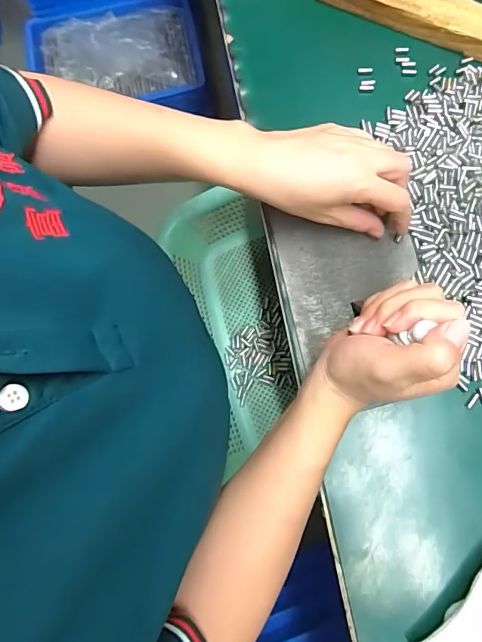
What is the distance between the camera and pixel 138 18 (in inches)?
43.60

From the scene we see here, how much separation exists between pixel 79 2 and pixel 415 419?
49.47 inches

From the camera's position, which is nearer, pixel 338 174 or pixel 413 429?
pixel 338 174

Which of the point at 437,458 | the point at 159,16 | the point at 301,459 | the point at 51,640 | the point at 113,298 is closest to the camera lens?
the point at 51,640

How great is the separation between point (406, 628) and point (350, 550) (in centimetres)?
5.8

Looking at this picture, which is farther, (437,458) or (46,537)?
(437,458)

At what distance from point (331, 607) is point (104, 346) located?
604 millimetres

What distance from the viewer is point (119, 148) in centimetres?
32.1

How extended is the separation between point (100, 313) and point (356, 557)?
237 millimetres

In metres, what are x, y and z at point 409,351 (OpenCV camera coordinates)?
(0.090, 0.015, 0.219)

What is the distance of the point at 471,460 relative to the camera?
30.7 cm

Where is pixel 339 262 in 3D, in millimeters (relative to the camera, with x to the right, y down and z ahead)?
(84, -50, 350)

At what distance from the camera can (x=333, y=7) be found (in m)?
0.403

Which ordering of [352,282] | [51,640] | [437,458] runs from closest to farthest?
[51,640] < [437,458] < [352,282]

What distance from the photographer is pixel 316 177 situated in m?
0.294

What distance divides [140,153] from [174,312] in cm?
12.9

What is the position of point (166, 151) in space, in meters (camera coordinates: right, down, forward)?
(-0.049, -0.122, 0.315)

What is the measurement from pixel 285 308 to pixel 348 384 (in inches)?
4.32

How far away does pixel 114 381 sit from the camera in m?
0.227

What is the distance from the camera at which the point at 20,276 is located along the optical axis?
21.5 centimetres

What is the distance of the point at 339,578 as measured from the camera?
0.310 meters

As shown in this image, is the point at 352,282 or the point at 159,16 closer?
the point at 352,282

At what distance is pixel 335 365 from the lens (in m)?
0.263
